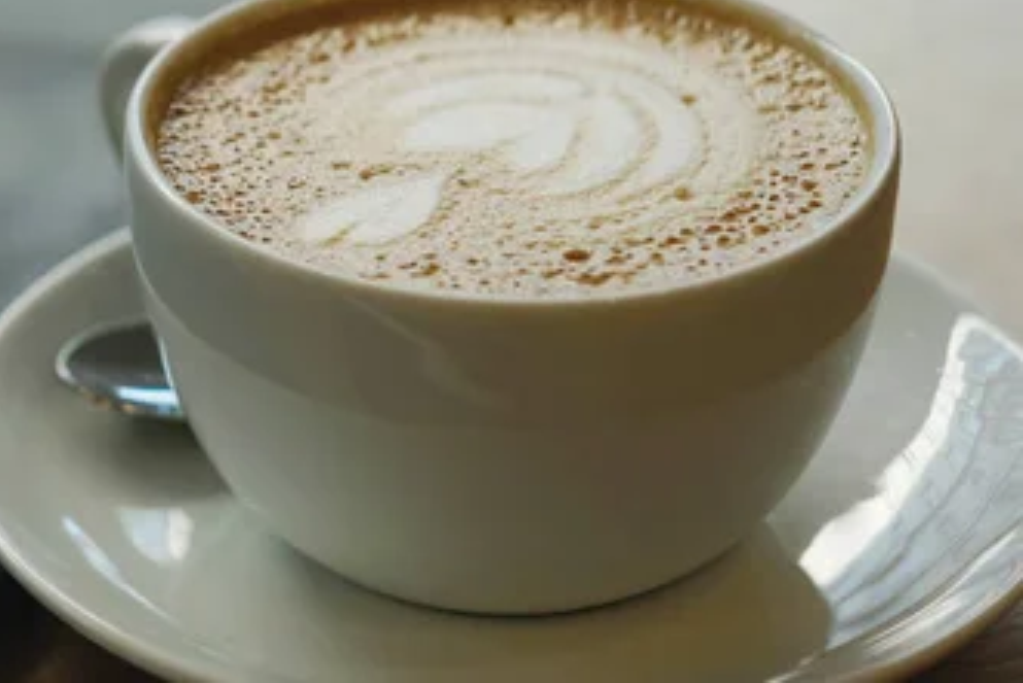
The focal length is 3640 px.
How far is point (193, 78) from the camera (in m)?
0.536
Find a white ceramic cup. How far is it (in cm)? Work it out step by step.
Pixel: (499, 375)
Endpoints: (146, 295), (826, 418)
Apparent size = √((826 - 146)² + (418 - 295)²) = 691 px
True size ≈ 9.1 cm
Depth = focal length × true size / apparent size = 3640 × 9.1 / 691 = 47.9 cm
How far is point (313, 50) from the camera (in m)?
0.543
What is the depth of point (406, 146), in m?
0.515
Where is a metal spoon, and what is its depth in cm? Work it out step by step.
Pixel: (122, 372)
Endpoints: (69, 341), (183, 409)
Apparent size = √((183 - 69)² + (409 - 341)²) = 133 px
True size ≈ 2.0 cm
Depth = focal length × true size / apparent size = 3640 × 2.0 / 133 = 54.7 cm
